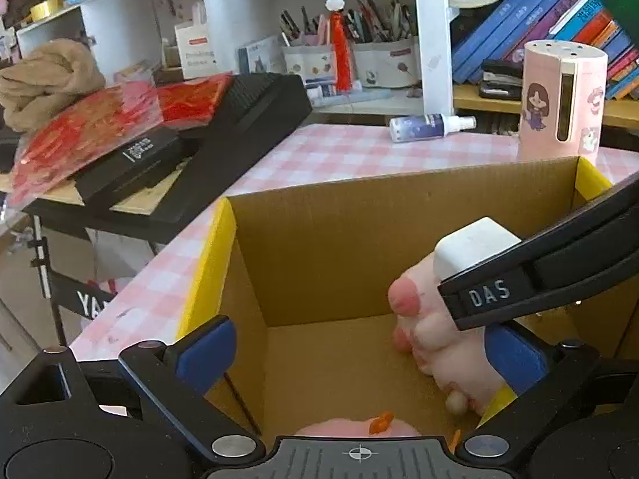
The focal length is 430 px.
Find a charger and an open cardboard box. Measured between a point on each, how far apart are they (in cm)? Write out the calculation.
Charger: at (471, 248), depth ≈ 20.8 cm
Open cardboard box: at (361, 239), depth ≈ 27.6 cm
Difference across the image ≈ 5.4 cm
Depth difference = 27.6 − 20.8 = 6.8 cm
Total distance = √(difference across the image² + depth difference²) = √(5.4² + 6.8²) = 8.7 cm
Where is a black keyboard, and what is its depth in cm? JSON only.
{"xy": [222, 141], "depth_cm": 54.8}
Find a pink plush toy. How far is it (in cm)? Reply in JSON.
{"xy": [436, 337], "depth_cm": 22.4}
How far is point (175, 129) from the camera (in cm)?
56.8
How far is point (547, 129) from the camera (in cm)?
35.7
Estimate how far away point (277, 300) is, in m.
0.30
